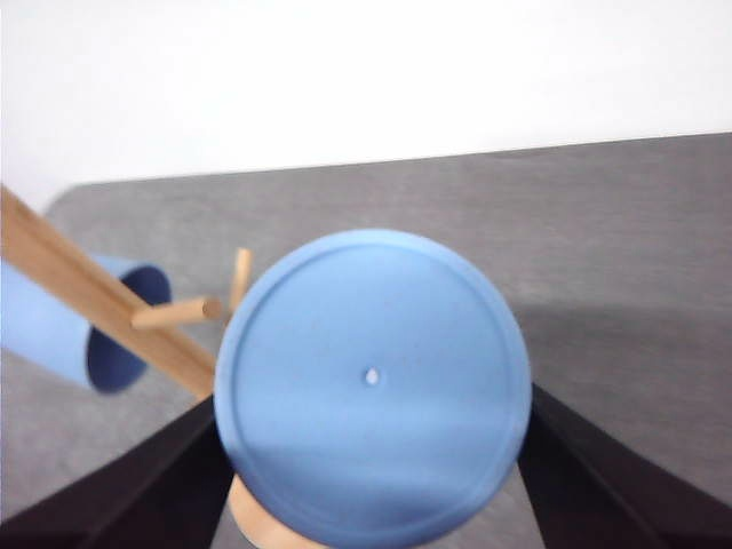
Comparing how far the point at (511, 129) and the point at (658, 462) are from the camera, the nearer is the point at (658, 462).
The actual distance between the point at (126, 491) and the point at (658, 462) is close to 35.7 centimeters.
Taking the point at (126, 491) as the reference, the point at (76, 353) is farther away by 20.6 centimeters.
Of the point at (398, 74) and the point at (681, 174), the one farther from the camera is the point at (398, 74).
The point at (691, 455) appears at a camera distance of 33.6 centimeters.
